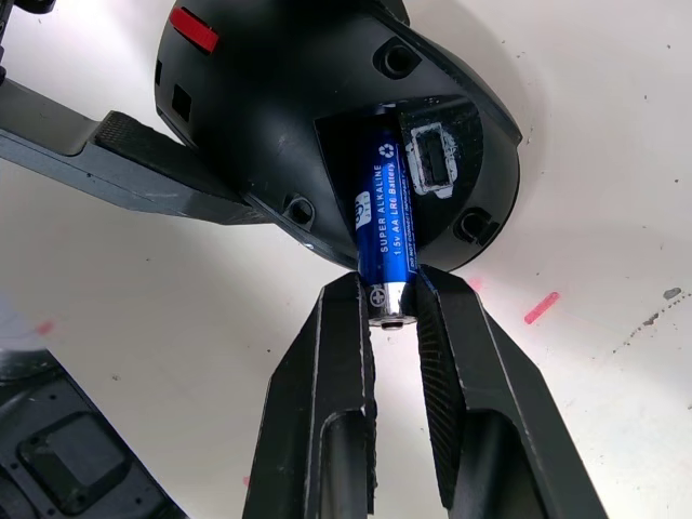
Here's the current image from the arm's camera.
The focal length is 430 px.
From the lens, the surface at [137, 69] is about 13.8 cm away.
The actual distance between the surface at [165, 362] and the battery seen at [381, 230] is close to 10.3 cm.
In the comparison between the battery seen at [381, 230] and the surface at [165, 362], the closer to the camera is the battery seen at [381, 230].
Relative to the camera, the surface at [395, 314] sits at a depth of 9.2 cm.
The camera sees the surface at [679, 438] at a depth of 11.5 cm.
